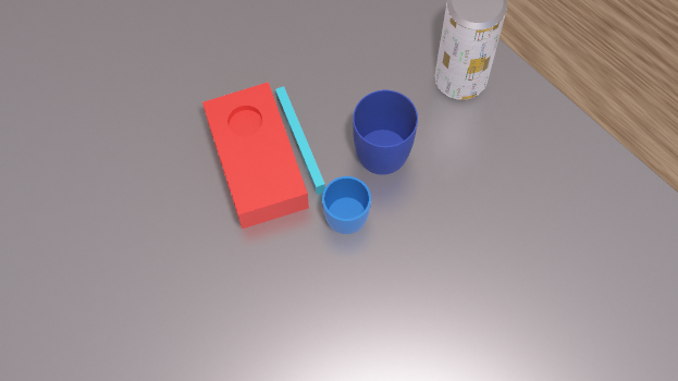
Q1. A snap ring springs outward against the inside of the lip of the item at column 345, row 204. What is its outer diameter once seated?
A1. Approximately 0.041 meters

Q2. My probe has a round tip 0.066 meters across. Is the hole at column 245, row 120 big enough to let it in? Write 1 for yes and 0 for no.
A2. 0

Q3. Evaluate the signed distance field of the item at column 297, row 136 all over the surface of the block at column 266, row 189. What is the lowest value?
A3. Approximately 0.006 meters

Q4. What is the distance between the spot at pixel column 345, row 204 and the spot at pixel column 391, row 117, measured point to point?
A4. Approximately 0.097 meters

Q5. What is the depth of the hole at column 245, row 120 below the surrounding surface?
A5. Approximately 0.010 meters

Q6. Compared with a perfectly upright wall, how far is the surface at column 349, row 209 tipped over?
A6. Approximately 90°

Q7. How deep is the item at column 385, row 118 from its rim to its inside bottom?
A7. Approximately 0.069 meters

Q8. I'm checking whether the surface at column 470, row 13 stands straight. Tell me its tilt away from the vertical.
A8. Approximately 90°

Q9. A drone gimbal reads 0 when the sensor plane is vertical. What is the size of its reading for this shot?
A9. Approximately 66°

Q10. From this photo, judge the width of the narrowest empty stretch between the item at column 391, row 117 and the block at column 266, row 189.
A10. Approximately 0.059 meters

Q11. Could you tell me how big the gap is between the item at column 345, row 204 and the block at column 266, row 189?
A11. Approximately 0.015 meters

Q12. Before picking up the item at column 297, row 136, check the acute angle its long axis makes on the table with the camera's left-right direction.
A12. Approximately 69°

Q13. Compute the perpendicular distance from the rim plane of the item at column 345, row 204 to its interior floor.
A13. Approximately 0.039 meters

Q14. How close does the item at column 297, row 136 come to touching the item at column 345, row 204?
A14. Approximately 0.011 meters

